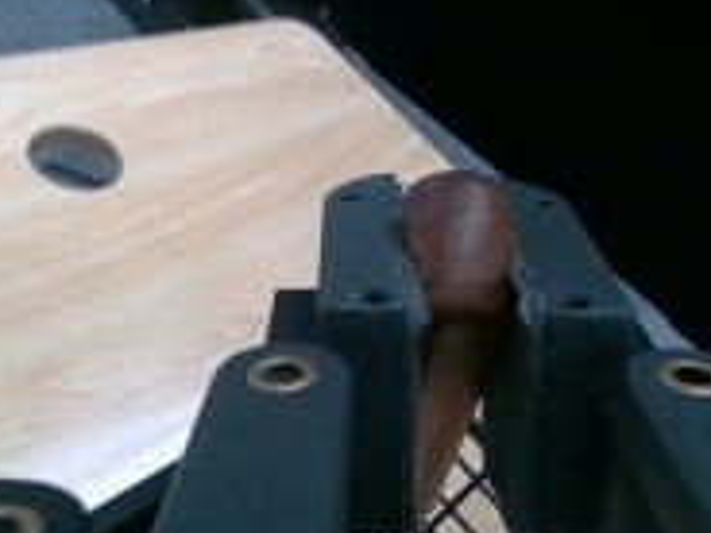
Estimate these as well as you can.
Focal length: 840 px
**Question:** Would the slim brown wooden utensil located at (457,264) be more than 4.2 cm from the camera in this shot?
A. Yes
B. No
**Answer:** A

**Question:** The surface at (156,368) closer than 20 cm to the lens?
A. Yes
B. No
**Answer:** B

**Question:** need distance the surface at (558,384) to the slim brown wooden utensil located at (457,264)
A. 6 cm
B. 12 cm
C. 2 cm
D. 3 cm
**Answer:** C

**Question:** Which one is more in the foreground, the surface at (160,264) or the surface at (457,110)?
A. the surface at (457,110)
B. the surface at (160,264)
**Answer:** B

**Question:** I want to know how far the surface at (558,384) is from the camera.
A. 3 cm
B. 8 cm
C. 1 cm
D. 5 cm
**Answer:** B

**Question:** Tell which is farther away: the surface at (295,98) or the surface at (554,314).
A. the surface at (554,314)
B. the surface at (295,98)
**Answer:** B

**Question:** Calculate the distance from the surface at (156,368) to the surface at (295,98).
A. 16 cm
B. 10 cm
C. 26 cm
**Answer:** C

